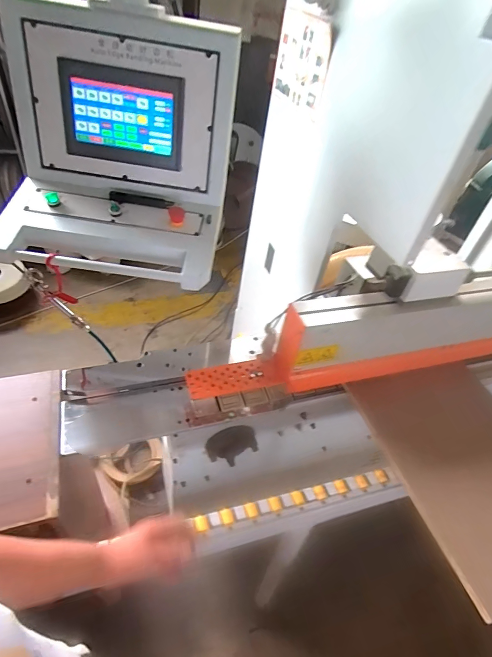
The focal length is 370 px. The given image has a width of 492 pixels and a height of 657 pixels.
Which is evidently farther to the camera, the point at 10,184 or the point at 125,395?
the point at 10,184

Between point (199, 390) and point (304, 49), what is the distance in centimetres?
89.1

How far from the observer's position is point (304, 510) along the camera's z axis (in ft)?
2.494

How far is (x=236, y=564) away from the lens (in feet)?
4.461

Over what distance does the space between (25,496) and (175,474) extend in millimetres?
401

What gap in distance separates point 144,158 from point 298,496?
836 millimetres

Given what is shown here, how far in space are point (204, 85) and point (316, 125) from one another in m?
0.355

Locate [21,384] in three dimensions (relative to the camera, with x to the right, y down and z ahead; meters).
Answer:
(-0.517, 0.130, 0.847)

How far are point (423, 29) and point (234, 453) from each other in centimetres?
116.0

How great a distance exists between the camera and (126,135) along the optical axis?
0.847 meters

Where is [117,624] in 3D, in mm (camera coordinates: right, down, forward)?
(-452, 1034, 1297)

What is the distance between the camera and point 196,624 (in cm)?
130.9

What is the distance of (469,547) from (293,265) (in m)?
1.157

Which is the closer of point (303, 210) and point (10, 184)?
point (303, 210)

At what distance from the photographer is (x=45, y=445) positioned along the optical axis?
2.507ft

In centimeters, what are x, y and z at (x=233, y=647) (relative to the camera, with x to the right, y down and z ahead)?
(-4.2, 107.9, 126.2)

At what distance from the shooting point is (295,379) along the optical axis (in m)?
0.877

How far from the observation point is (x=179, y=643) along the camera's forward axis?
1287 mm

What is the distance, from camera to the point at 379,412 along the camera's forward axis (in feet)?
3.170

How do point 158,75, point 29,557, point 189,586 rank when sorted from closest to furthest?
point 29,557 < point 158,75 < point 189,586

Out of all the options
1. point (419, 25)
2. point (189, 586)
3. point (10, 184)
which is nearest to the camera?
point (419, 25)

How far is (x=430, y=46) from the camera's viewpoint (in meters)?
0.989

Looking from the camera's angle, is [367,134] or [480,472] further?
[367,134]
